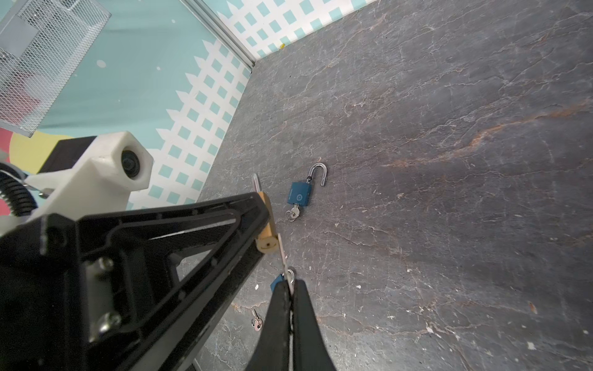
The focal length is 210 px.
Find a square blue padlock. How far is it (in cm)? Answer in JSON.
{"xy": [301, 188], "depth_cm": 34.0}
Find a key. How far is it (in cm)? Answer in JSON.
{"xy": [256, 322], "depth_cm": 31.3}
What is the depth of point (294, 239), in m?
0.33
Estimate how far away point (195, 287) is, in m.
0.08
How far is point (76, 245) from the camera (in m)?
0.08
